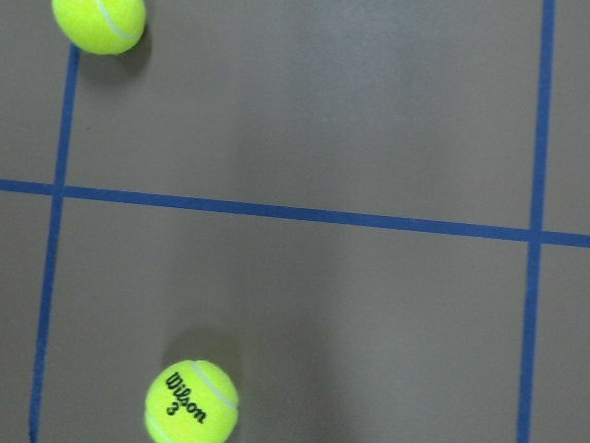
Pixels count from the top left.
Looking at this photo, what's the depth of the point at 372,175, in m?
I'd estimate 0.392 meters.
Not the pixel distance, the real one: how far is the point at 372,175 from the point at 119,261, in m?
Around 0.232 meters, point to point.
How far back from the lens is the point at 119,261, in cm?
I'd say 40.1 centimeters.
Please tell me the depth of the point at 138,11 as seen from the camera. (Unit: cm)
Depth: 38.4 centimeters.
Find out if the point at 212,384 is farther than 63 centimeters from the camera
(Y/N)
N
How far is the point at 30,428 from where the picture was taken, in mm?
Roughly 396 millimeters.
